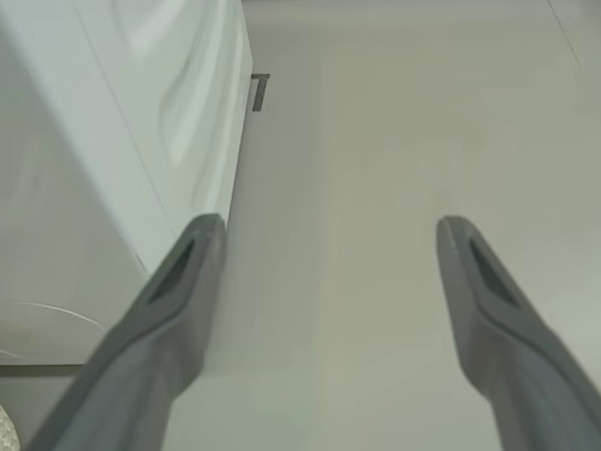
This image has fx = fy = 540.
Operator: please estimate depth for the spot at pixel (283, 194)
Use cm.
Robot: 60.7
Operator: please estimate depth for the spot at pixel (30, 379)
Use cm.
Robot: 47.6
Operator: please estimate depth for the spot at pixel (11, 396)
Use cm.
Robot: 46.6
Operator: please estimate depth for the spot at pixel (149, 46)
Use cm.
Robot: 35.9
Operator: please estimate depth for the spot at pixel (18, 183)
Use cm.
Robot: 27.9
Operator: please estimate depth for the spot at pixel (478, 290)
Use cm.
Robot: 9.3
